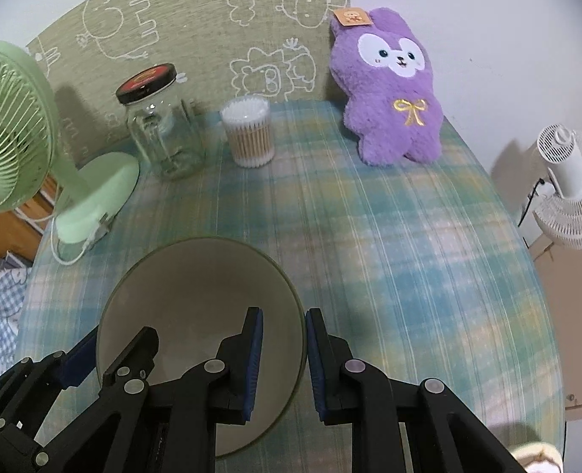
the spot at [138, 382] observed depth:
6.3 cm
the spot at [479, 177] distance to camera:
28.8 cm
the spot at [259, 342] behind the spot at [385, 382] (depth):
3.3 cm
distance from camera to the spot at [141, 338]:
12.0 cm
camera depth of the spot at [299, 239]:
25.3 cm
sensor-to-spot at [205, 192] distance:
29.6 cm
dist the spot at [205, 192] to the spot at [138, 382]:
25.8 cm
